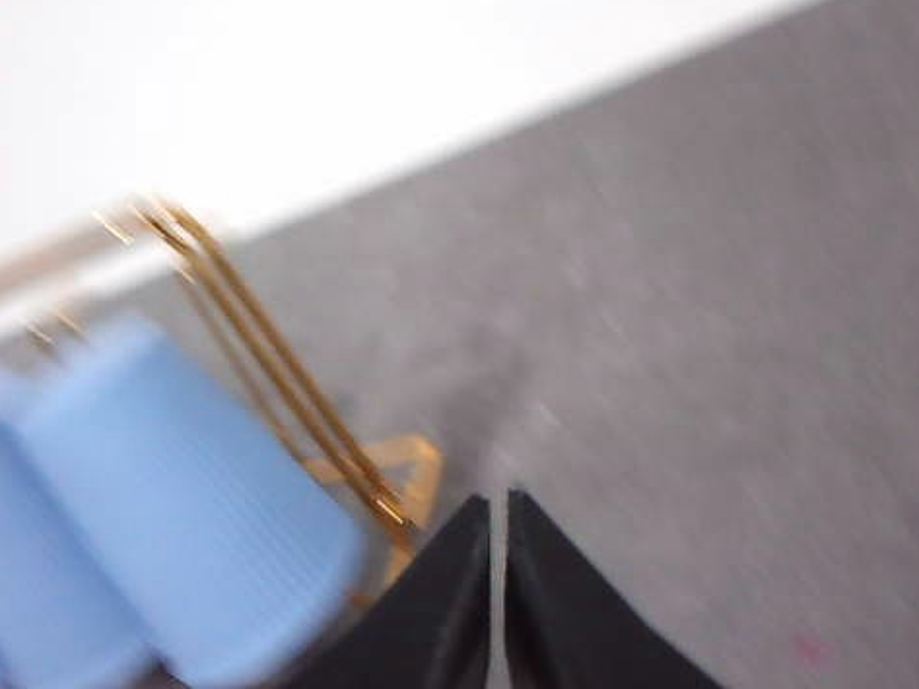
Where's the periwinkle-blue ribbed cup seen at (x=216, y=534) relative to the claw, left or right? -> Left
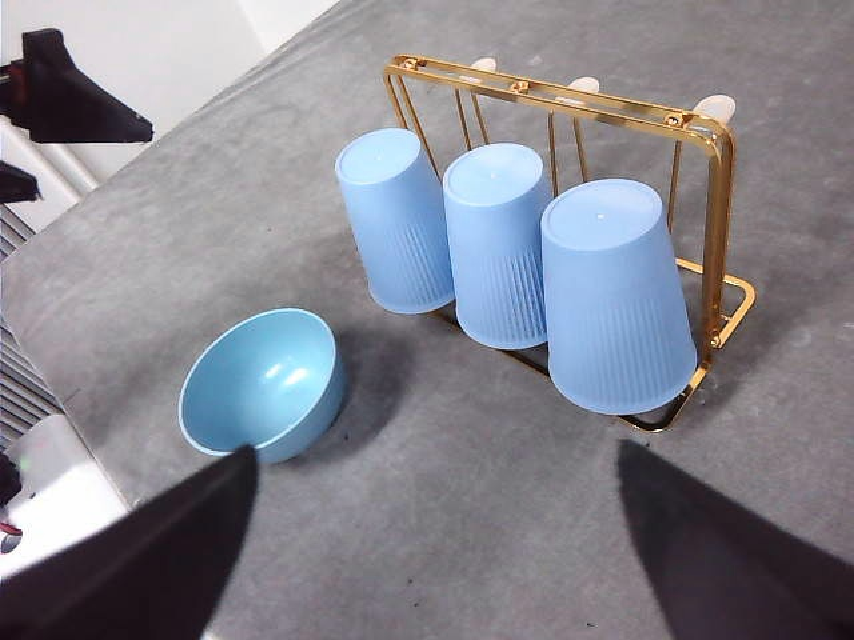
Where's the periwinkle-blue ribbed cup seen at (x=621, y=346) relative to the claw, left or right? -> Right
